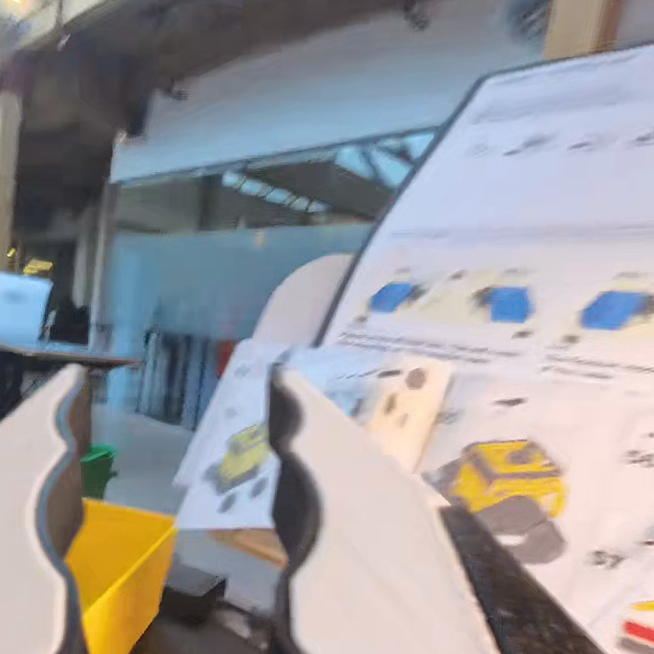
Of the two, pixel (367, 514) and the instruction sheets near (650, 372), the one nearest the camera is pixel (367, 514).
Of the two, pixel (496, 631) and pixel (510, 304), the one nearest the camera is pixel (496, 631).
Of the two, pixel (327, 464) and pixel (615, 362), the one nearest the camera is pixel (327, 464).
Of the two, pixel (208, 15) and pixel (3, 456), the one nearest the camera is pixel (3, 456).
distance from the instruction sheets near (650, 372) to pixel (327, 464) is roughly 30.5 cm
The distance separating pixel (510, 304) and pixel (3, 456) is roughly 36.6 cm.
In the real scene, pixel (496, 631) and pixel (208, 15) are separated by 555.9 cm, point to point.
